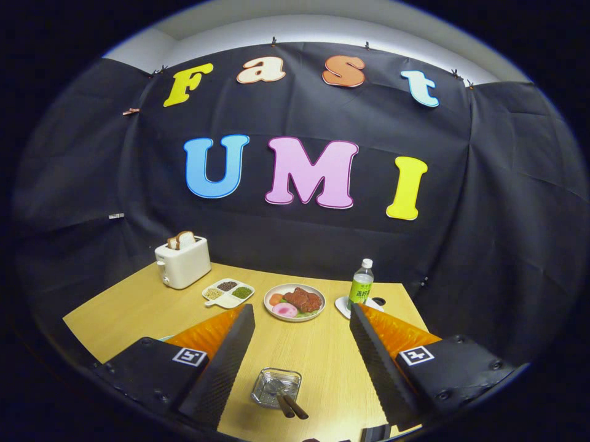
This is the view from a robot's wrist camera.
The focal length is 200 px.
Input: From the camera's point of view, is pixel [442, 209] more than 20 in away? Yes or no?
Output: Yes.
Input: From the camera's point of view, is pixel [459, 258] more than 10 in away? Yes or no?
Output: Yes.
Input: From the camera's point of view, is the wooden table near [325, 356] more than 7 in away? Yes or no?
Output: Yes.
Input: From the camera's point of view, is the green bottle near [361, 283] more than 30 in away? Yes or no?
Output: No.
